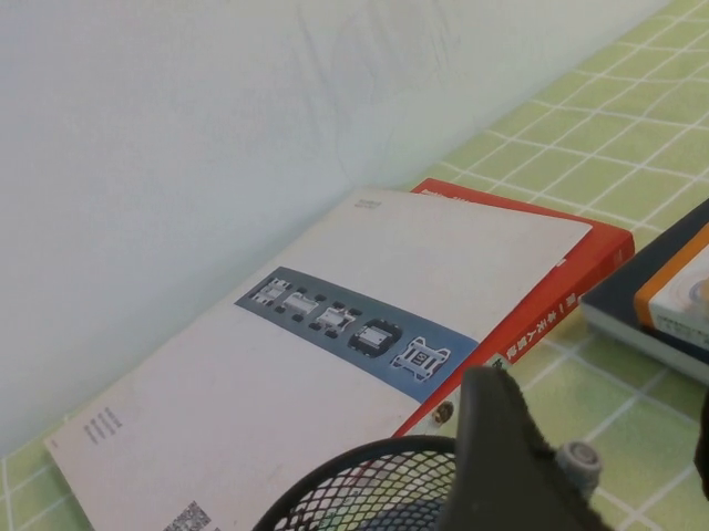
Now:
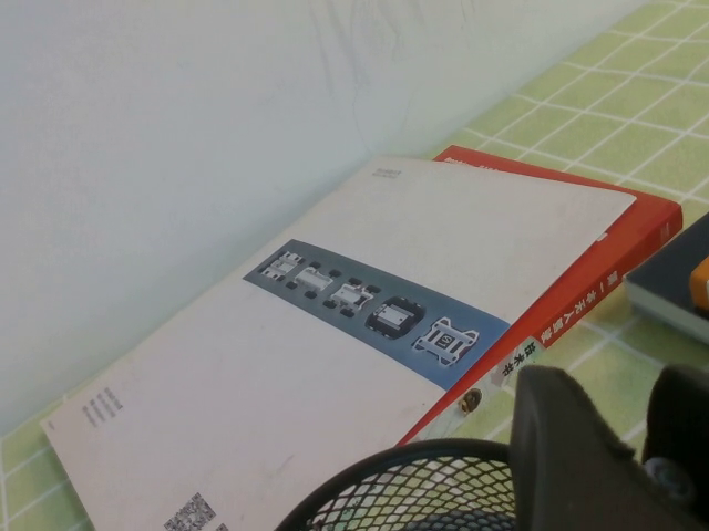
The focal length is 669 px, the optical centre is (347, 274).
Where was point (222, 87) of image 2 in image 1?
[214, 127]
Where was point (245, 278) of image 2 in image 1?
[236, 303]
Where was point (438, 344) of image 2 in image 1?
[413, 361]
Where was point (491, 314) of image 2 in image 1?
[461, 333]
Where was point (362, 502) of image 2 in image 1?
[338, 493]
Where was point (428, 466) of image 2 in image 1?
[393, 460]
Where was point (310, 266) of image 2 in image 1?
[297, 291]
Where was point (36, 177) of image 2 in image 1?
[41, 211]
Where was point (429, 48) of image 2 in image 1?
[406, 88]
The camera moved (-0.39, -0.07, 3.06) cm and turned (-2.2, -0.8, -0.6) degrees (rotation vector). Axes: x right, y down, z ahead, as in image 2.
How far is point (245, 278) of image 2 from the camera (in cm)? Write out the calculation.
Same point in image 1: (236, 303)
Lens distortion: small
With the camera's turn undone = (236, 303) rotated by (2.2, 0.8, 0.6) degrees = (246, 276)
Shift in y = 276 - 278 = -2 px, too small to triangulate
Depth by eye ~ 43.8 cm
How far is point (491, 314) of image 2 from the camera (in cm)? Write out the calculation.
Same point in image 1: (461, 333)
Lens distortion: small
With the camera's turn undone = (461, 333) rotated by (2.2, 0.8, 0.6) degrees = (470, 309)
Shift in x = 470 - 491 = -21 px
Pixels from centre = 470 - 347 = 123 px
Depth = (focal length * move right - pixels from centre * move ahead) / shift = (669 * (-0.39) - 123 * 3.06) / (-21) = (-260.91 - 376.38) / (-21) = -637.29 / (-21) = 30.3 cm
